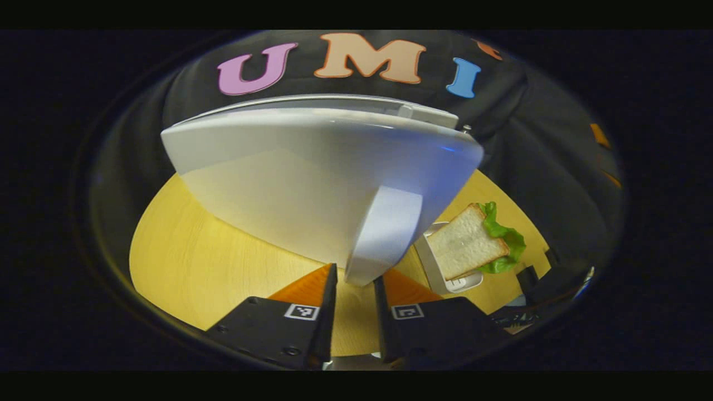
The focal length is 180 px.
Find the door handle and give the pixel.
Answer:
[384, 234]

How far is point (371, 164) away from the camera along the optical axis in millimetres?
79

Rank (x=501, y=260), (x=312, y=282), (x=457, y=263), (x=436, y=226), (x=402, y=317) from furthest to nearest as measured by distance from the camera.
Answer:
1. (x=436, y=226)
2. (x=457, y=263)
3. (x=501, y=260)
4. (x=312, y=282)
5. (x=402, y=317)

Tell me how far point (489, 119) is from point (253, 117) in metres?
0.775

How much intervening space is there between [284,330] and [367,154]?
0.308 ft

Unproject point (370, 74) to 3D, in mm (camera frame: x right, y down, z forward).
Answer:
(41, -475, 434)

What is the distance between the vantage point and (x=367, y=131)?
0.218ft

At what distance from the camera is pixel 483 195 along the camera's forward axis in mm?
440

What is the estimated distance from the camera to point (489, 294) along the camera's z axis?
0.744ft

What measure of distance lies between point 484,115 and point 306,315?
0.792 meters

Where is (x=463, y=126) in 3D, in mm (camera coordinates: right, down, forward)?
(417, -345, 546)

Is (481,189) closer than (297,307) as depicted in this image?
No

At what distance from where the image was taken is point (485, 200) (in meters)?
0.421

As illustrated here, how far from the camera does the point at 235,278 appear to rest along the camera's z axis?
19.9 cm

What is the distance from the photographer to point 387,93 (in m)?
0.504

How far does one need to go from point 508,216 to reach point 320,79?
2.418ft

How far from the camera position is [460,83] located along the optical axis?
41.2 centimetres

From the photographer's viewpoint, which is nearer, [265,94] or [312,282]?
[312,282]
